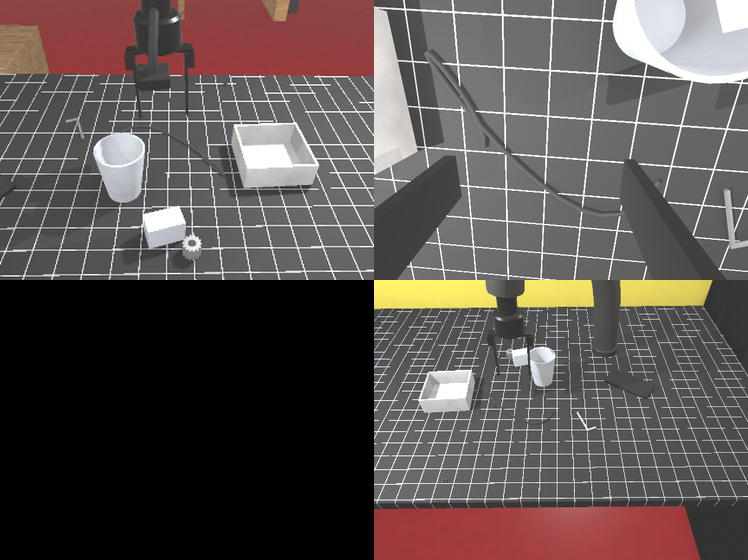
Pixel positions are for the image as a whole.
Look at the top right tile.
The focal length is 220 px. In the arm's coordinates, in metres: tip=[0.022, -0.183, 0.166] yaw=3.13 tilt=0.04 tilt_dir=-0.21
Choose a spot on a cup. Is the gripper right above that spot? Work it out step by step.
Cup: at (687, 37)
Spot straight below the gripper: (555, 124)
Offset right in the image ≈ 0.095 m
Offset up in the image ≈ 0.072 m
Image right, in the arm's axes = (cos(yaw), sin(yaw)) = (cos(3.13), sin(3.13)) = (-1.000, 0.012)
Image up, in the arm's axes = (-sin(yaw), cos(yaw)) = (-0.012, -1.000)
Move = offset right · image right + offset up · image up = 0.095 · (-1.000, 0.012) + 0.072 · (-0.012, -1.000) = (-0.096, -0.071) m
Target = tip + move = (0.022, -0.183) + (-0.096, -0.071) = (-0.074, -0.254) m
Length of the move = √((-0.096)² + (-0.071)²) = 0.119 m
Lined up (within 0.02 m)? 0.119 ≥ 0.02, so no
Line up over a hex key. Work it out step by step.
Hex key: at (730, 222)
Spot straight below the gripper: (555, 124)
Offset right in the image ≈ 0.176 m
Offset up in the image ≈ -0.094 m
Image right, in the arm's axes = (cos(yaw), sin(yaw)) = (cos(3.13), sin(3.13)) = (-1.000, 0.012)
Image up, in the arm's axes = (-sin(yaw), cos(yaw)) = (-0.012, -1.000)
Move = offset right · image right + offset up · image up = 0.176 · (-1.000, 0.012) + (-0.094) · (-0.012, -1.000) = (-0.175, 0.096) m
Target = tip + move = (0.022, -0.183) + (-0.175, 0.096) = (-0.153, -0.087) m
Length of the move = √((-0.175)² + 0.096²) = 0.200 m
Lined up to begin with (within 0.02 m)? 0.200 ≥ 0.02, so no
